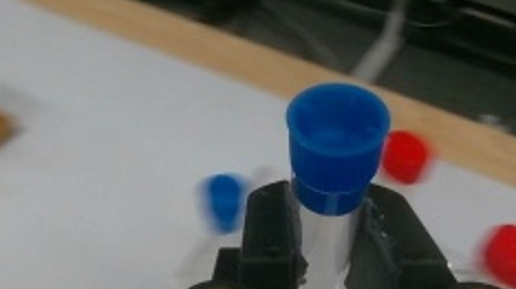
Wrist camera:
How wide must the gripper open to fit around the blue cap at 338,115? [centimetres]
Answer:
About 1.3cm
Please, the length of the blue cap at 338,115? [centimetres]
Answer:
About 2.1cm
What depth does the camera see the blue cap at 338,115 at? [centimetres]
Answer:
About 6.9cm
